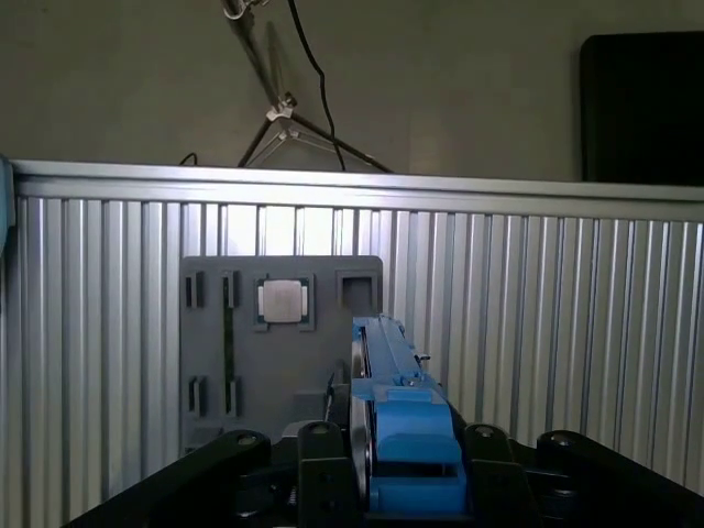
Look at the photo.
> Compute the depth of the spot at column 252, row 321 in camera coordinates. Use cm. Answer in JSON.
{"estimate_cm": 44.0}
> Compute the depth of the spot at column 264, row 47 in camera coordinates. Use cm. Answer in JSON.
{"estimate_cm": 120.6}
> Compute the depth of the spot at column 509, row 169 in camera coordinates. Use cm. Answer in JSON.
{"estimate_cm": 125.0}
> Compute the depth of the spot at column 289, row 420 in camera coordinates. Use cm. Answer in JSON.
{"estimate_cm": 45.2}
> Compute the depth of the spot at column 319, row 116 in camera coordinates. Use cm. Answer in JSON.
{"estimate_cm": 122.0}
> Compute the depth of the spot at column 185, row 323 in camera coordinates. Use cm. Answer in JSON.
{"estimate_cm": 44.2}
